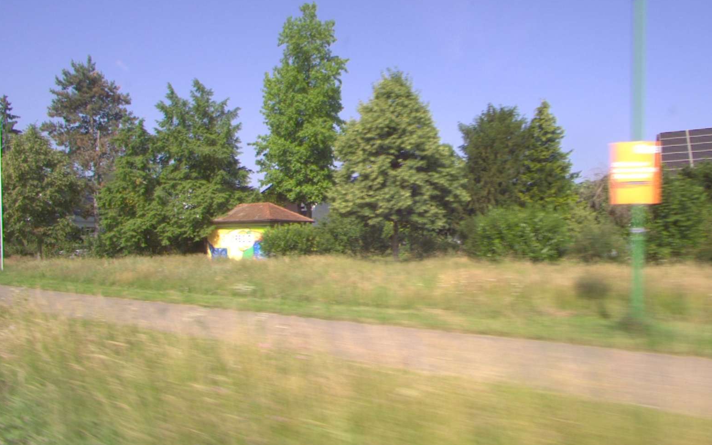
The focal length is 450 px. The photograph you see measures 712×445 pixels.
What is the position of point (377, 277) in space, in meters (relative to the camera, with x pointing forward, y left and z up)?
(10.02, -0.50, -1.18)

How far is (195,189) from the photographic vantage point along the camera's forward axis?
30.0 metres

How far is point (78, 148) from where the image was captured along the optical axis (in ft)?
131

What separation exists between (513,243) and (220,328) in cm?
1126

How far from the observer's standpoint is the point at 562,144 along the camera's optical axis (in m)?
24.3

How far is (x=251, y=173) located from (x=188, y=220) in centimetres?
523

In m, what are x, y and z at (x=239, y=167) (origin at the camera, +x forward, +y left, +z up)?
(34.46, 8.63, 3.93)

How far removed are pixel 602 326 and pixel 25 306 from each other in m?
7.97

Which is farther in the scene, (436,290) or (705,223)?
(705,223)

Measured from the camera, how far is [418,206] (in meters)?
16.9

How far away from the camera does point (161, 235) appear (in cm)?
3512

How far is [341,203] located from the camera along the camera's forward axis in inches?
671

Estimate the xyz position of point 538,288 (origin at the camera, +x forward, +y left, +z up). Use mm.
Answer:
(8200, -3433, -1186)

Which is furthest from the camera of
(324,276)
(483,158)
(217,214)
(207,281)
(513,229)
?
(217,214)

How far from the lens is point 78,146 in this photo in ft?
131

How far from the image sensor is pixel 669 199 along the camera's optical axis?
1656cm

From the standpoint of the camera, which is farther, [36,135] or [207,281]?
[36,135]

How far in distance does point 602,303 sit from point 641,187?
8.51ft

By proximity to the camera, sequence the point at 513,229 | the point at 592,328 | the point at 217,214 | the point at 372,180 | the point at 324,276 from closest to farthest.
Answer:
the point at 592,328 → the point at 324,276 → the point at 513,229 → the point at 372,180 → the point at 217,214

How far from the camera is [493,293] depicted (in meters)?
8.47

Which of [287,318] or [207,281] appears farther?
[207,281]

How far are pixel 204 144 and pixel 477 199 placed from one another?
18768mm

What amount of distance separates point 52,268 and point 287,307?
14070mm
